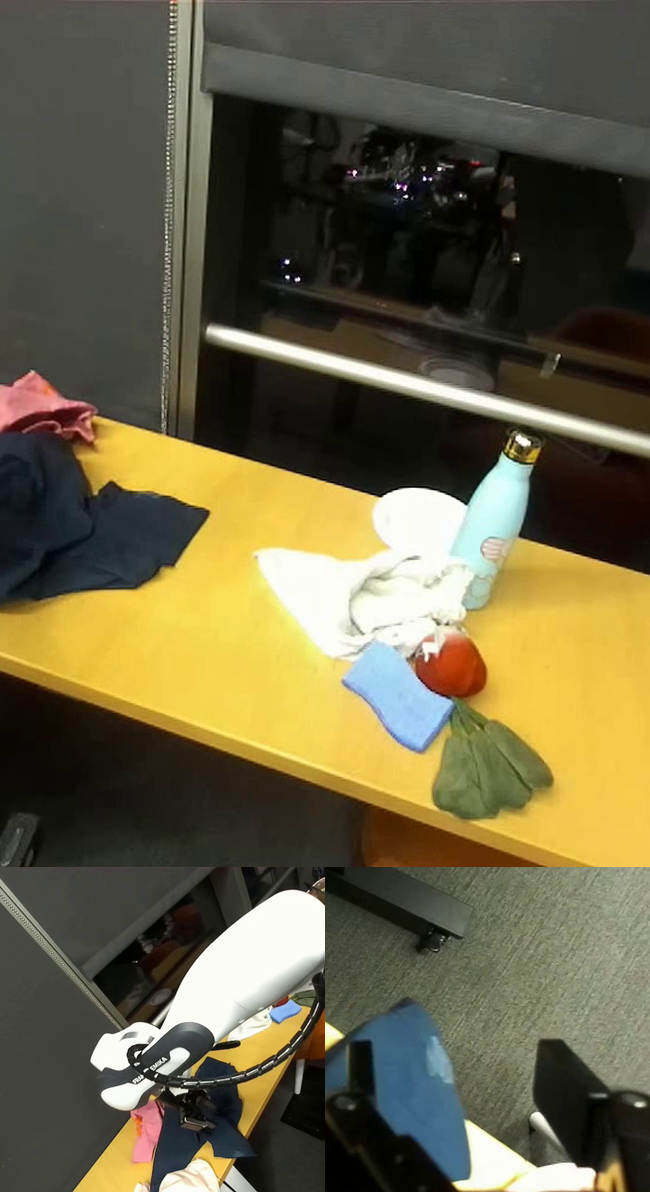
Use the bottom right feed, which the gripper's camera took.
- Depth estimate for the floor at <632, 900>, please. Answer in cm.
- 128.9 centimeters
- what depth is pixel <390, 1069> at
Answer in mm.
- 292 millimeters
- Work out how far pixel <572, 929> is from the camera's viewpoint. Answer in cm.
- 123.6 centimeters
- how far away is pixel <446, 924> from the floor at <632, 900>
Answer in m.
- 0.461 meters
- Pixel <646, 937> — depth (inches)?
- 50.8 inches
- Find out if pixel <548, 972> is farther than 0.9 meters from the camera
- Yes
